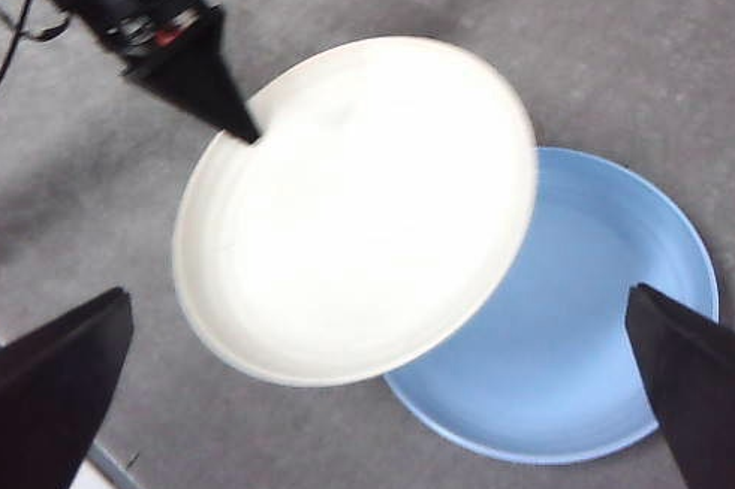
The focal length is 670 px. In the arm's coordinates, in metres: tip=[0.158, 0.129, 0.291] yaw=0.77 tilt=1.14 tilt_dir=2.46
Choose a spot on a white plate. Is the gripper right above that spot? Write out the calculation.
White plate: pixel (351, 210)
Going straight down, the gripper lands: below the picture
Offset right in the picture ~ -0.058 m
Offset up in the picture ~ 0.156 m
Picture right, in the arm's axes = (cos(yaw), sin(yaw)) = (cos(0.77), sin(0.77)) = (0.718, 0.696)
Picture up, in the arm's axes = (-sin(yaw), cos(yaw)) = (-0.696, 0.718)
Move = offset right * picture right + offset up * picture up = -0.058 * (0.718, 0.696) + 0.156 * (-0.696, 0.718) = (-0.150, 0.072) m
Target = tip + move = (0.158, 0.129) + (-0.150, 0.072) = (0.008, 0.201) m
Distance to move = sqrt((-0.150)**2 + 0.072**2) = 0.166 m
Lined up (within 0.02 m)? 0.166 >= 0.02, so no
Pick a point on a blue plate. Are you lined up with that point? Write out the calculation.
Blue plate: pixel (593, 358)
Going straight down, the gripper lands: below the picture
Offset right in the picture ~ 0.053 m
Offset up in the picture ~ 0.111 m
Picture right, in the arm's axes = (cos(yaw), sin(yaw)) = (cos(0.77), sin(0.77)) = (0.718, 0.696)
Picture up, in the arm's axes = (-sin(yaw), cos(yaw)) = (-0.696, 0.718)
Move = offset right * picture right + offset up * picture up = 0.053 * (0.718, 0.696) + 0.111 * (-0.696, 0.718) = (-0.039, 0.117) m
Target = tip + move = (0.158, 0.129) + (-0.039, 0.117) = (0.119, 0.246) m
Distance to move = sqrt((-0.039)**2 + 0.117**2) = 0.123 m
Lined up (within 0.02 m)? 0.123 >= 0.02, so no
